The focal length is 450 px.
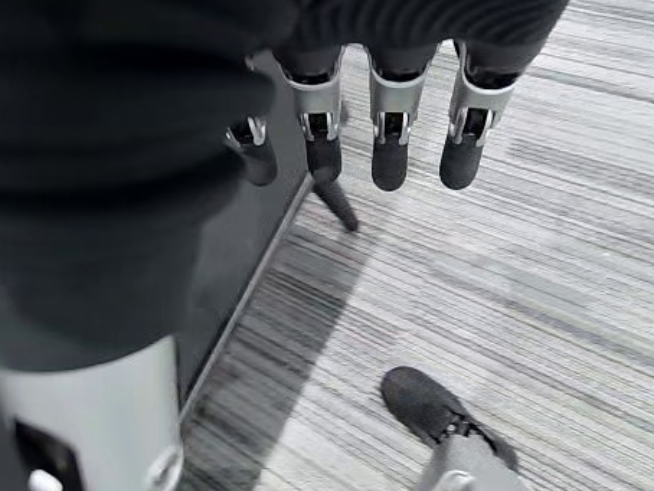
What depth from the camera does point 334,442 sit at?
1.876ft

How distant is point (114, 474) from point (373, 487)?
0.53m

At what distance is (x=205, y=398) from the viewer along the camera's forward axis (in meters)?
0.65

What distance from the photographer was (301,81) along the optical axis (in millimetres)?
145

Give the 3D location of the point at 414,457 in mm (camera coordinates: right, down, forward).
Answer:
(107, 260, 535)

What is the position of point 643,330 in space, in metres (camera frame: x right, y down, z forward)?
(0.368, 0.099, 0.504)

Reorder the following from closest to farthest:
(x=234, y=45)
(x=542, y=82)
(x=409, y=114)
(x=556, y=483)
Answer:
(x=234, y=45)
(x=409, y=114)
(x=556, y=483)
(x=542, y=82)

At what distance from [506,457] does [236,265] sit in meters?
0.38

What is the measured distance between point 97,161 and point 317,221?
2.084ft

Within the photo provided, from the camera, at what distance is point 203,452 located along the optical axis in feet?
2.05

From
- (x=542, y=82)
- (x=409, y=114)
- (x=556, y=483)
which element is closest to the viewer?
(x=409, y=114)

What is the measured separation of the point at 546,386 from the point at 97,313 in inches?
21.95

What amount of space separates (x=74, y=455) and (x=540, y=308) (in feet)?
1.84

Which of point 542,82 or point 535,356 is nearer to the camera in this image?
point 535,356

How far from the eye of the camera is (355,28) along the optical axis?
0.08m

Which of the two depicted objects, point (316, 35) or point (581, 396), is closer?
point (316, 35)

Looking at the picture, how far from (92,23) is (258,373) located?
0.63 metres

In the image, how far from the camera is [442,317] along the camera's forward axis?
1.912 feet

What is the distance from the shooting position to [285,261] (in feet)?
2.26

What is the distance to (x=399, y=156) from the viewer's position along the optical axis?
186 millimetres

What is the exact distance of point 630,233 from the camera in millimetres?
545

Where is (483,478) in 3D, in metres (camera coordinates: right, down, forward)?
(0.099, 0.148, 0.272)

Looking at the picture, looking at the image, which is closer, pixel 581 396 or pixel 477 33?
pixel 477 33
